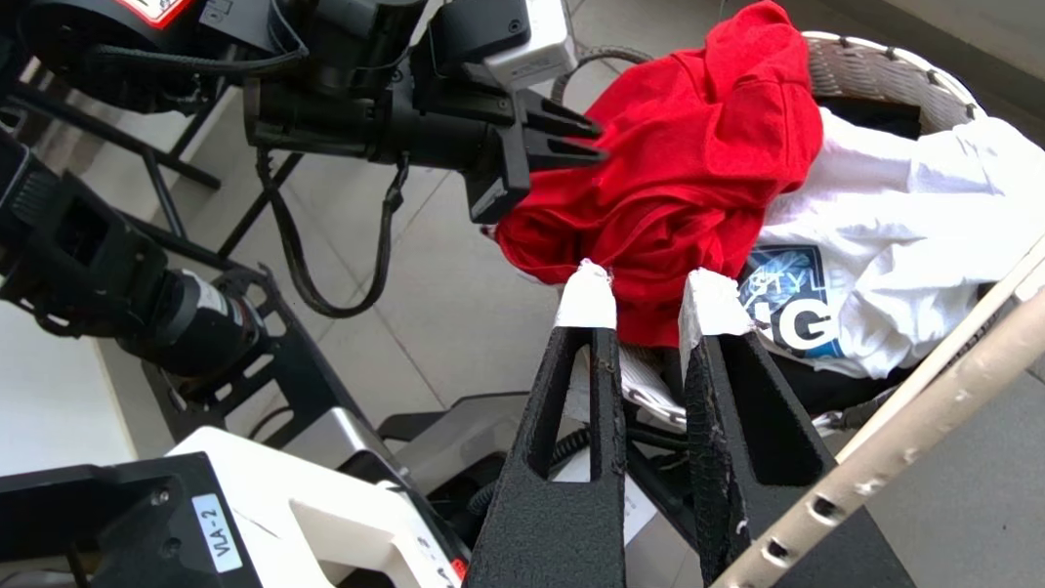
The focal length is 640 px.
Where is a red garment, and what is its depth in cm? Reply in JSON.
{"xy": [706, 113], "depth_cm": 46.9}
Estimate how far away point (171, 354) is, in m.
0.658
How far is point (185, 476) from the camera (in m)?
0.302
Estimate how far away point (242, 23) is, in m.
0.282
